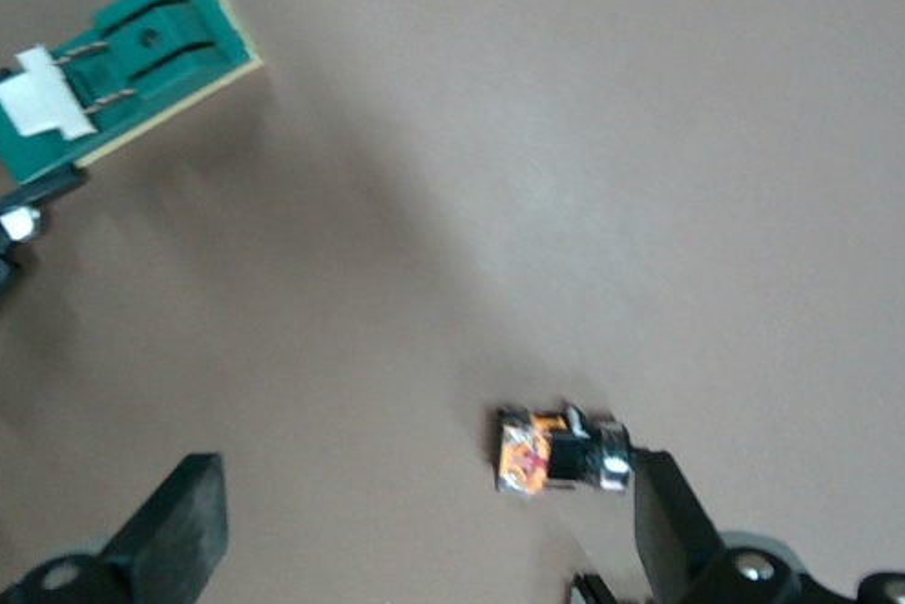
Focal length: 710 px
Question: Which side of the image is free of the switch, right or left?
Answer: right

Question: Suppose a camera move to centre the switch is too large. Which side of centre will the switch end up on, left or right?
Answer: right

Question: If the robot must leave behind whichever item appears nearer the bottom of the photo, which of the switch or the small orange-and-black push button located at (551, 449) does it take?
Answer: the switch

